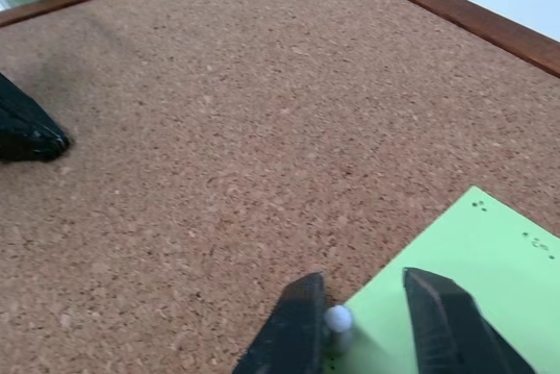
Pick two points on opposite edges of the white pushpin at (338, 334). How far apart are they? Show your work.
True size ≈ 1.2 cm
Opposite edges: (338, 305), (338, 354)
Apparent size = 354 − 305 = 49 px
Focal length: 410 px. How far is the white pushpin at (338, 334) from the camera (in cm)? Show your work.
Distance from the camera = focal length × true size ÷ apparent size = 410 × 1.2 ÷ 49 = 10.0 cm
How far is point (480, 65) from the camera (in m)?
0.17
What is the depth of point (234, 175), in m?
0.14
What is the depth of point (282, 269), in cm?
11.7
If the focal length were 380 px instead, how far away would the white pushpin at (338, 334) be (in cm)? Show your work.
Distance from the camera = focal length × true size ÷ apparent size = 380 × 1.2 ÷ 49 = 9.3 cm
